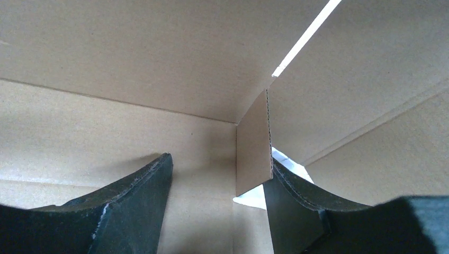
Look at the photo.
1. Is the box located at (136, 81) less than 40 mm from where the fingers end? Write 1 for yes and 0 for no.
0
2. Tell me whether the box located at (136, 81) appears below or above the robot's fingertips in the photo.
above
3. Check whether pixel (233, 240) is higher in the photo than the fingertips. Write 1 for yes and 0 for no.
0
